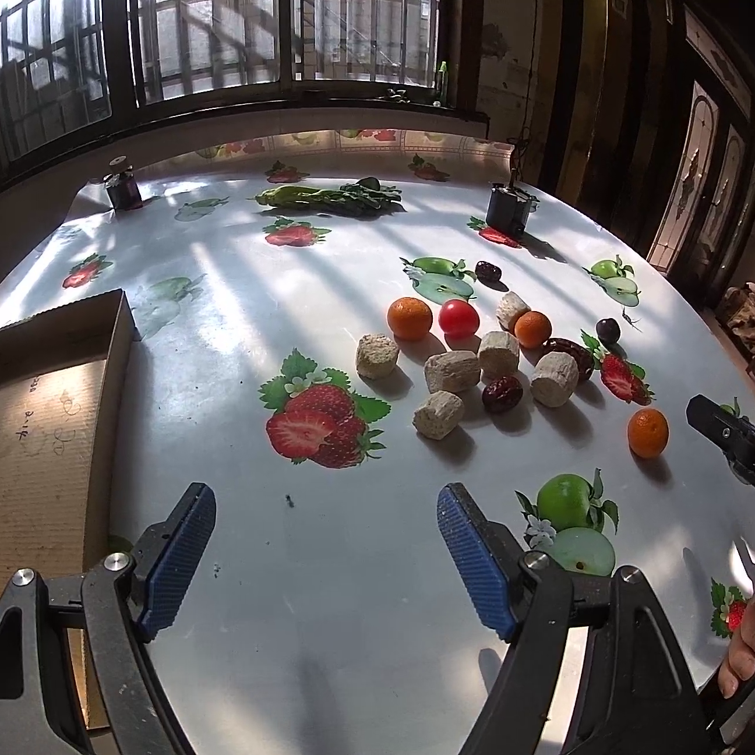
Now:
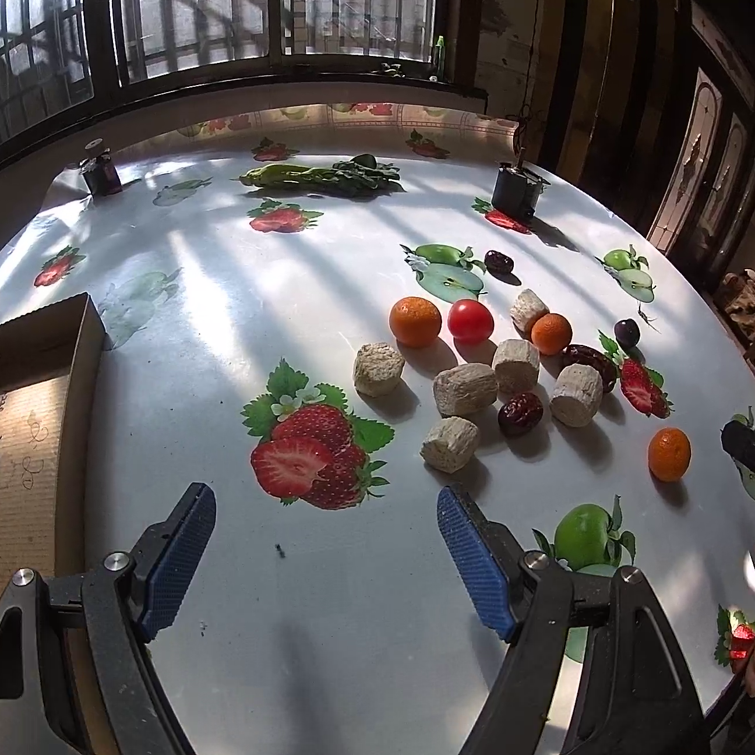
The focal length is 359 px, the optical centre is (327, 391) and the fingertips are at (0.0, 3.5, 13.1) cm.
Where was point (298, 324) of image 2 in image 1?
[308, 321]
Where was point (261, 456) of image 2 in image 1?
[275, 425]
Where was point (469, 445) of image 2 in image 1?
[454, 413]
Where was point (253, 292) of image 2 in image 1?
[269, 295]
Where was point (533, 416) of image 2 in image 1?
[513, 394]
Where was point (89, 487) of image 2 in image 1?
[118, 453]
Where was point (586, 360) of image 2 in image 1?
[564, 349]
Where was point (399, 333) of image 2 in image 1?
[396, 328]
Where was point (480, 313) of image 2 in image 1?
[467, 311]
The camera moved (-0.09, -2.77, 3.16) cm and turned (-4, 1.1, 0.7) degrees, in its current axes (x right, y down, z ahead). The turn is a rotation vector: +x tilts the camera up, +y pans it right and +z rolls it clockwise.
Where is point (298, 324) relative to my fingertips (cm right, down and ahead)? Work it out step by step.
Same point in image 1: (308, 321)
Lens distortion: small
Without the rotation = (308, 321) rotated by (4, -1.1, -0.7) degrees = (300, 295)
Parallax in y = 295 - 324 = -29 px
Pixels from centre = 295 - 391 = -96 px
Depth = (focal length · move down - pixels from centre · move ahead) / parallax = (359 · (-2.77) - (-96) · 3.16) / (-29) = (-994.43 - (-303.36)) / (-29) = -691.07 / (-29) = 23.8 cm
Right of the camera = (x - centre x) · depth / focal length = (298 - 327) · 23.8 / 359 = -1.9 cm
Down from the camera = (y - centre y) · depth / focal length = (324 - 391) · 23.8 / 359 = -4.4 cm
Offset = (right, down, depth) - fingertips = (-1.9, -4.4, 23.8) - (0.0, 3.5, 13.1) = (-1.9, -7.9, 10.7) cm
Would the fingertips close on that exact spot? no
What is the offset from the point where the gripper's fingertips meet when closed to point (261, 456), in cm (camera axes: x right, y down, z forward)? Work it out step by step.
Same point in image 1: (275, 425)
Lens distortion: small
Without the rotation = (275, 425) rotated by (4, -1.1, -0.7) degrees = (268, 401)
Parallax in y = 401 - 456 = -55 px
Pixels from centre = 401 - 391 = 10 px
Depth = (focal length · move down - pixels from centre · move ahead) / parallax = (359 · (-2.77) - 10 · 3.16) / (-55) = (-994.43 - 31.6) / (-55) = -1026.03 / (-55) = 18.7 cm
Right of the camera = (x - centre x) · depth / focal length = (261 - 327) · 18.7 / 359 = -3.4 cm
Down from the camera = (y - centre y) · depth / focal length = (456 - 391) · 18.7 / 359 = 3.4 cm
Offset = (right, down, depth) - fingertips = (-3.4, 3.4, 18.7) - (0.0, 3.5, 13.1) = (-3.4, -0.1, 5.6) cm
Would the fingertips close on that exact spot? no
